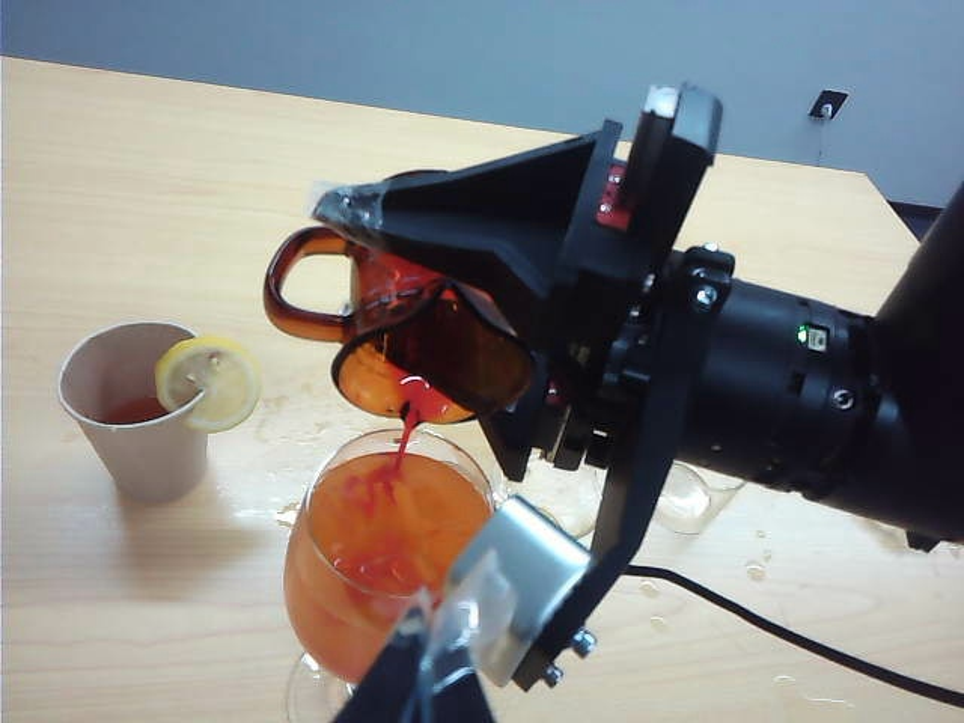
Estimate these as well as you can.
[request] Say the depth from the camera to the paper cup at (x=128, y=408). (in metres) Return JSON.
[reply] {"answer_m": 0.415}
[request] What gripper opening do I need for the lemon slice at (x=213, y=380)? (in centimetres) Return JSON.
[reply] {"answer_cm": 5.4}
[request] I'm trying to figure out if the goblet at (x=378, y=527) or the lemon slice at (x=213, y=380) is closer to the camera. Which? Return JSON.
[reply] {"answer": "goblet"}
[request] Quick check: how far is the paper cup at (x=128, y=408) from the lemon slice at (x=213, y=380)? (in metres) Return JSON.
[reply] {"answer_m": 0.086}
